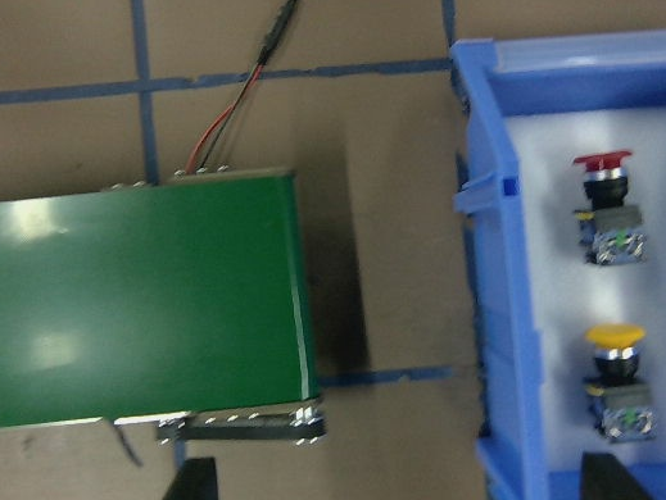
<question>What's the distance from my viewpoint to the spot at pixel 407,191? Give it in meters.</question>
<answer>Approximately 0.457 meters.</answer>
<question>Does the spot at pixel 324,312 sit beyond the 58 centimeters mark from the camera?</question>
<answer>no</answer>
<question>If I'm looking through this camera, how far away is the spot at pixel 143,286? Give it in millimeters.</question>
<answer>The depth is 394 millimeters.</answer>
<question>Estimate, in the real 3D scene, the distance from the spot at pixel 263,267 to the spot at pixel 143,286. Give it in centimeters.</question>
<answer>Just about 8.0 centimeters.</answer>
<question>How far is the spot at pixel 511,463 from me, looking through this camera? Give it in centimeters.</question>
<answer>39.6 centimeters.</answer>
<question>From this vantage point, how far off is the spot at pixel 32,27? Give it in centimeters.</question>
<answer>About 46.3 centimeters from the camera.</answer>
